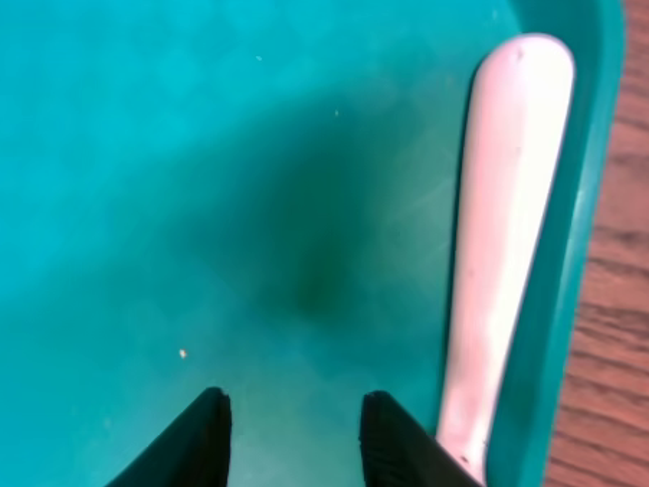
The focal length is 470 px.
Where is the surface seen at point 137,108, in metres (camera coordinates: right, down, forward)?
(-0.053, -0.038, 0.128)

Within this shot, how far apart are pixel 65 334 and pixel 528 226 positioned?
5.12 inches

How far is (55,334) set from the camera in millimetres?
134

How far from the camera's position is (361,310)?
0.413 feet

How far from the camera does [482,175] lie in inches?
4.47

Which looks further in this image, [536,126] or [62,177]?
[62,177]

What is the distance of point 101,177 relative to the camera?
0.13 m

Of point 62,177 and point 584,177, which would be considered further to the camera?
point 62,177

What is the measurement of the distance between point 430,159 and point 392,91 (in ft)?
0.07

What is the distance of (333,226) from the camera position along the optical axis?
12.6cm

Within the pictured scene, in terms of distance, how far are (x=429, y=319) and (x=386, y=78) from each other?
64 mm

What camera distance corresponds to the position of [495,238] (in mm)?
114

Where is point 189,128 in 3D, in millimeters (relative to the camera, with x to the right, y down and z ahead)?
(-38, -32, 127)

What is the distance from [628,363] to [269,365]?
9.4 cm

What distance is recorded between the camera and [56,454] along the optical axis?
5.35 inches

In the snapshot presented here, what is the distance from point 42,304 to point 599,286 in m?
0.15

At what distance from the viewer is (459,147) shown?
12.2 cm

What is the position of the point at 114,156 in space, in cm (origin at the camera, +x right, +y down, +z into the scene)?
(-6.0, -2.5, 12.9)

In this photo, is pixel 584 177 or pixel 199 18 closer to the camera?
pixel 584 177

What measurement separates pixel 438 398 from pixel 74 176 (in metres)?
0.12

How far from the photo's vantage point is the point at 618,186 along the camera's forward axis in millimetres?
123
